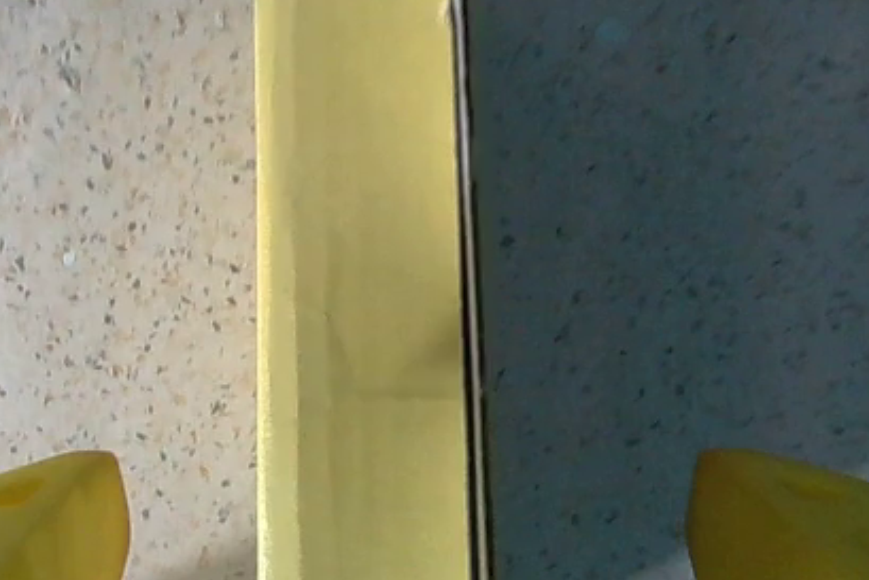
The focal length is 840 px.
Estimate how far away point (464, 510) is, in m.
0.107
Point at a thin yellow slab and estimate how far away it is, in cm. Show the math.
Pixel: (364, 542)
Edges: (260, 178), (456, 174)
Size in pixels = sqrt((456 - 260)^2 + (178 - 174)^2) = 196 px
True size: about 2.6 cm
Depth = focal length * true size / size in pixels = 840 * 2.6 / 196 = 11.1 cm
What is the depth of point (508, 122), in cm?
25.2
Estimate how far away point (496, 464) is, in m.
0.239
